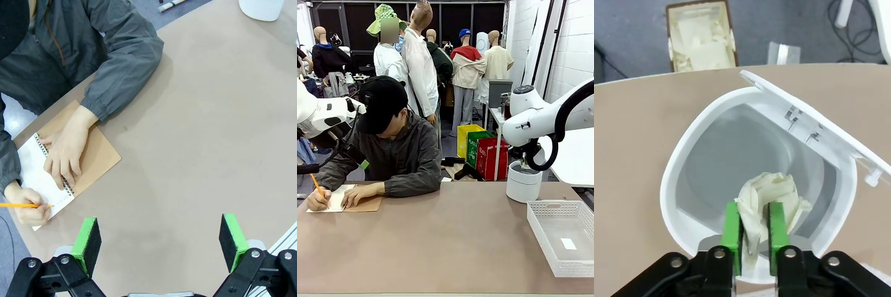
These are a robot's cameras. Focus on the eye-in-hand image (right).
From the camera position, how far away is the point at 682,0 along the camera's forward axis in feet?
3.69

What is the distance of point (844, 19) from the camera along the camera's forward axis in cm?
120.7

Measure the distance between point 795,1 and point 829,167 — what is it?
1.27 meters

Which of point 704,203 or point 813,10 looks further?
point 813,10

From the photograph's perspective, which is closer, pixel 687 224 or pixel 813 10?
pixel 687 224

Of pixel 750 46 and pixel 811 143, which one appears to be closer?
pixel 811 143

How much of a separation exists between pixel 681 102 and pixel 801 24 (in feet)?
3.73

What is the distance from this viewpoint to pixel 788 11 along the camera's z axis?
47.26 inches

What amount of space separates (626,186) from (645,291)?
23.8cm

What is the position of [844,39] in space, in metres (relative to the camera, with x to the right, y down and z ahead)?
(0.525, -0.568, 1.246)

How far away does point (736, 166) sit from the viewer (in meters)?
0.30

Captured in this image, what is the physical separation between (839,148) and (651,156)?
8.07 inches

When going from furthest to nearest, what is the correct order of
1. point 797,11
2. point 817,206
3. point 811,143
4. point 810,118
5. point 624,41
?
point 797,11 → point 624,41 → point 817,206 → point 811,143 → point 810,118

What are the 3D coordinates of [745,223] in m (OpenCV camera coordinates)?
(0.001, 0.036, 0.125)

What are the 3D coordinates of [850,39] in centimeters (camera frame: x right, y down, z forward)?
(56.2, -57.5, 125.1)

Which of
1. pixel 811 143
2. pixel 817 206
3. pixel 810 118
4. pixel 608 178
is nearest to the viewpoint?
pixel 810 118

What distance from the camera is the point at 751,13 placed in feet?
3.86

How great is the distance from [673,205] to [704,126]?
0.185 ft

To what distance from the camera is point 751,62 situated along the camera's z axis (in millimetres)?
1179

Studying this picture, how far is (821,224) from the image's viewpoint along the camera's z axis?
0.20m

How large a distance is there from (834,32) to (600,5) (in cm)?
119.7

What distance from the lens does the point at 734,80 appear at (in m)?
0.30

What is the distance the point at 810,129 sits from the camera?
0.18 metres
